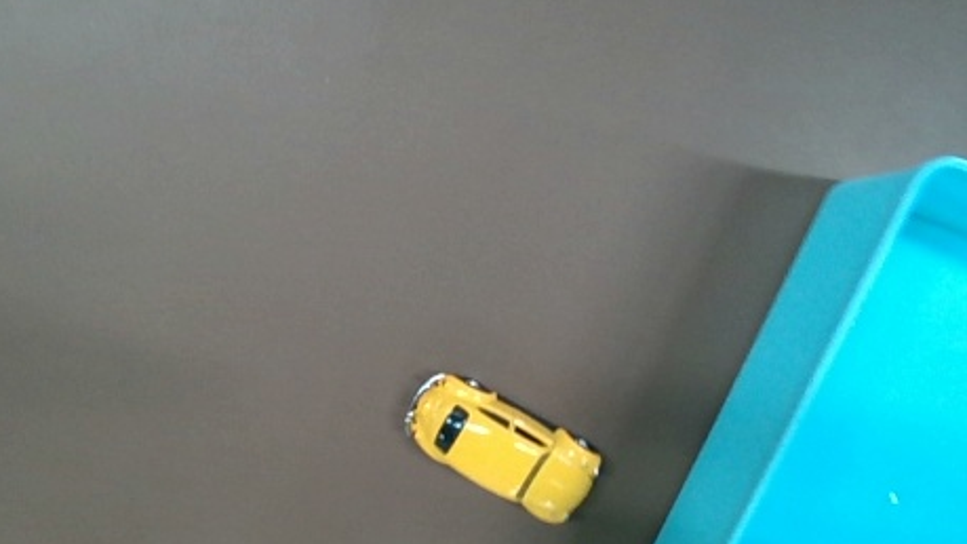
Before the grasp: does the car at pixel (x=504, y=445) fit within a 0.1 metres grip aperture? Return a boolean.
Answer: true
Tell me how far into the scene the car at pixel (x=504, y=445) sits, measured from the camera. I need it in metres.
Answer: 0.422 metres
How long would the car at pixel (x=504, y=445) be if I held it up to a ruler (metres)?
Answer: 0.106 metres
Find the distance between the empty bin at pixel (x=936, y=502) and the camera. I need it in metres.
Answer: 0.446 metres
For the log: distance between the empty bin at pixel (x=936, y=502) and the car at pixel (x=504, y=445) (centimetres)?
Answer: 24.4 centimetres
